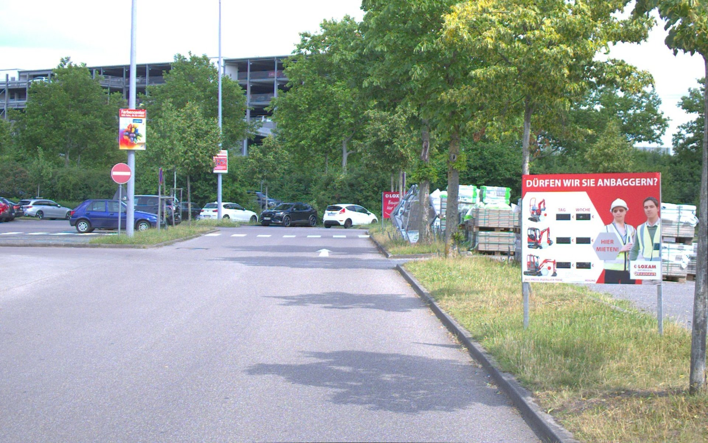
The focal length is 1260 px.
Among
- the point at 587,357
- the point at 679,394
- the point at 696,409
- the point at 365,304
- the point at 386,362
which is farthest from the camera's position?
the point at 365,304

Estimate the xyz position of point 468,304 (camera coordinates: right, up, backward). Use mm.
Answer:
(1549, -1148, -16795)

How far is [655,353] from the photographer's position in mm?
10622

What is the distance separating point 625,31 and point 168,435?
31.7ft

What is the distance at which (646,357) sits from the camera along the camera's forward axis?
34.6 ft

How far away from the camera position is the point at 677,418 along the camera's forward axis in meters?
7.74

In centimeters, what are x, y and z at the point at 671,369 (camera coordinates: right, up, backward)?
(252, -119, -995)

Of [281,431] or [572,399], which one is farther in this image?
[572,399]

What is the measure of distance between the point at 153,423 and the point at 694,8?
14.4ft

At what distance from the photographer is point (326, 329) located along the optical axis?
1477 cm

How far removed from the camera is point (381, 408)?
30.6 feet

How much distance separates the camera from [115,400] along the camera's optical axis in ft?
31.0

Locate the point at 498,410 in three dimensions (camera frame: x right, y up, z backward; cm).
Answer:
(106, -139, -912)

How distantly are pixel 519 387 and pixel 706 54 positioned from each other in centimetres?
333

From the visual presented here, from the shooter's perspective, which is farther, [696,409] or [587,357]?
[587,357]

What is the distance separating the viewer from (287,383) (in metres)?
10.2

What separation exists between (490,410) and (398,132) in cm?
3656

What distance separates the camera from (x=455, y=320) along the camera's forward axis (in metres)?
15.1

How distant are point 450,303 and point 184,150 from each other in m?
30.0

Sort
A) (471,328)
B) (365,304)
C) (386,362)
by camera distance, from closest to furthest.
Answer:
1. (386,362)
2. (471,328)
3. (365,304)

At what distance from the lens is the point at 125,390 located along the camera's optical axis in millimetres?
9888

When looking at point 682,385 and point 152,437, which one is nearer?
point 152,437

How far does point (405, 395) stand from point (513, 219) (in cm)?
2178
